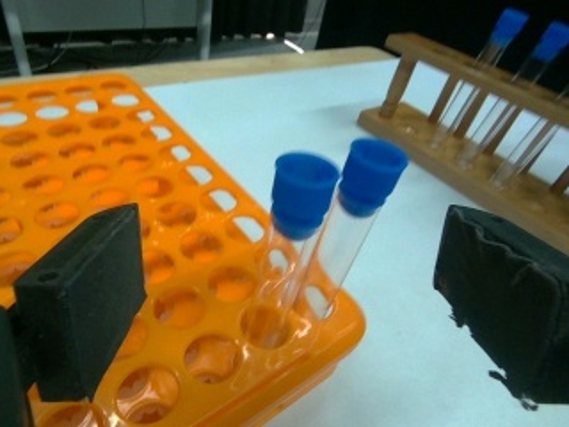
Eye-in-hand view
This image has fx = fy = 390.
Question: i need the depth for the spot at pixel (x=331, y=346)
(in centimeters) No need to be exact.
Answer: Its depth is about 14 centimeters.

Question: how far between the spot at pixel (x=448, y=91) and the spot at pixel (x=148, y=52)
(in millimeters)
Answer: Roughly 1977 millimeters in a straight line.

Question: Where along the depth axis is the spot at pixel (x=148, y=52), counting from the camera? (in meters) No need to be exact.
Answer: 1.98 meters, roughly.

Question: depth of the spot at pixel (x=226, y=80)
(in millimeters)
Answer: Roughly 409 millimeters.

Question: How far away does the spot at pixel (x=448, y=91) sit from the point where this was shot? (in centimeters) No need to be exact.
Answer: Maybe 36 centimeters.

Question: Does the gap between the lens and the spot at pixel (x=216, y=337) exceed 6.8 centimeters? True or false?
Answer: True

